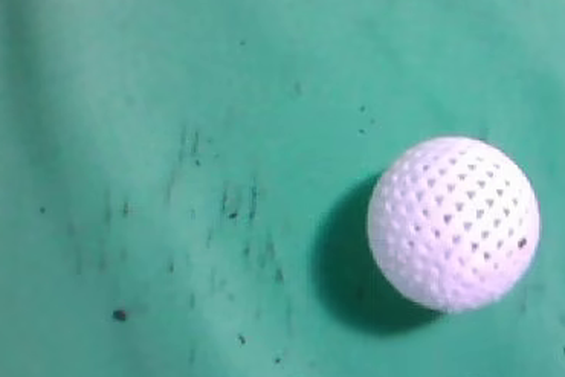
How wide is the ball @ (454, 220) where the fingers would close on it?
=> 1.5 inches.
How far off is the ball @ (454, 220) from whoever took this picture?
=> 6.4 inches.
